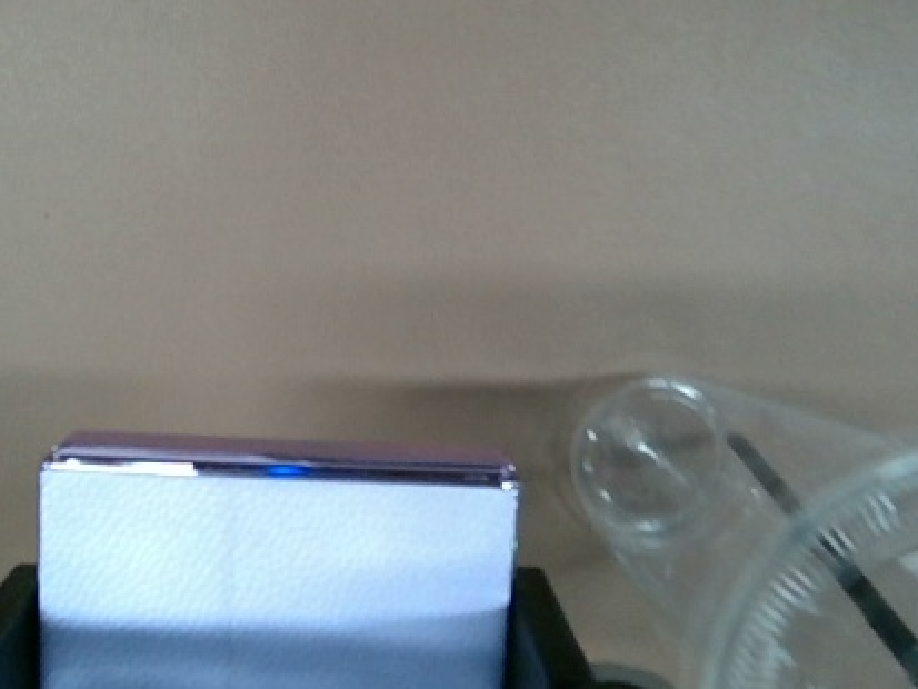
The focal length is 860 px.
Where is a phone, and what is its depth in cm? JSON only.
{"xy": [276, 614], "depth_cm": 13.2}
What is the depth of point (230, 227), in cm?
28.6
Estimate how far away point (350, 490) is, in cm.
13.0
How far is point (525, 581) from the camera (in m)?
0.141
